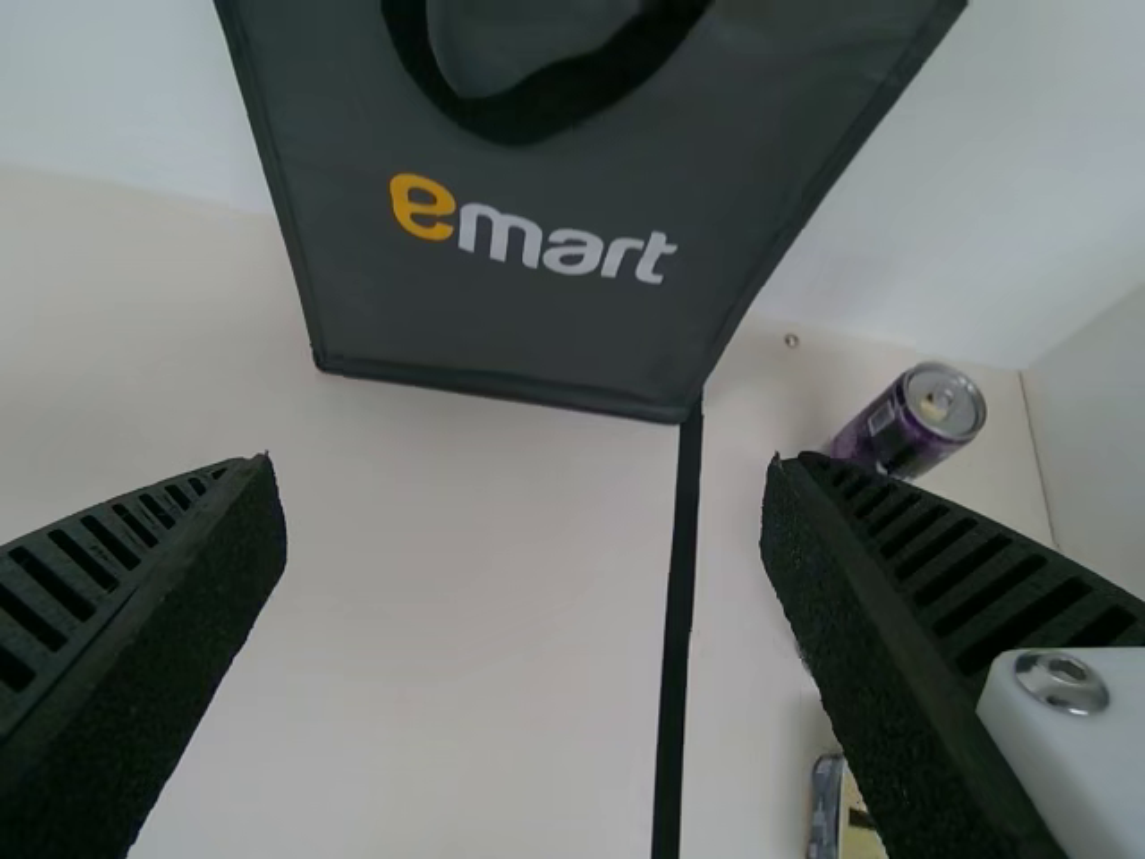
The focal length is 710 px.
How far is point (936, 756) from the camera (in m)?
0.062
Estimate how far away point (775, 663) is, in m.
0.489
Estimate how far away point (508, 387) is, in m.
0.534
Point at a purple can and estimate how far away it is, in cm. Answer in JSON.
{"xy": [927, 416], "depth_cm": 42.3}
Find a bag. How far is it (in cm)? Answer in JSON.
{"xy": [559, 233], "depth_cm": 36.3}
